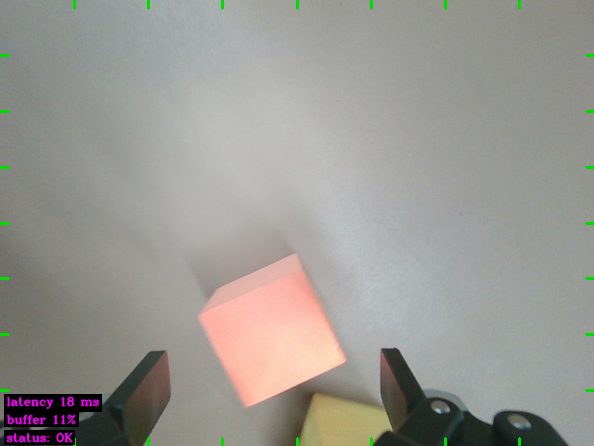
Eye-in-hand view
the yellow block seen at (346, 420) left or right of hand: Right.
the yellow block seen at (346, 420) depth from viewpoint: 24 centimetres.
